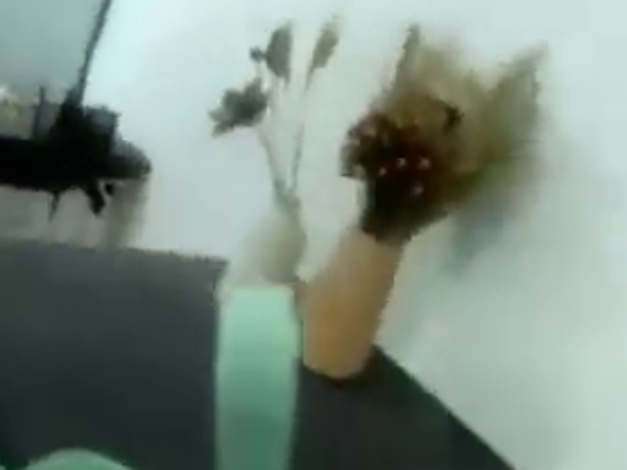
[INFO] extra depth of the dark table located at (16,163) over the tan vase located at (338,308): 554 mm.
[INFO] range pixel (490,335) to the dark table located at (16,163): 1072 mm.
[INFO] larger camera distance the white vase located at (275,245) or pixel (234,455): The white vase located at (275,245).
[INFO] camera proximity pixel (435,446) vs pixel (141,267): Pixel (435,446).
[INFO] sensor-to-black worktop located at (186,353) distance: 390 mm.
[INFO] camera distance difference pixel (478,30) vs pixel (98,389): 206 mm.
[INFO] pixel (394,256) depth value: 425 mm.
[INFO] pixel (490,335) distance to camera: 457 mm.
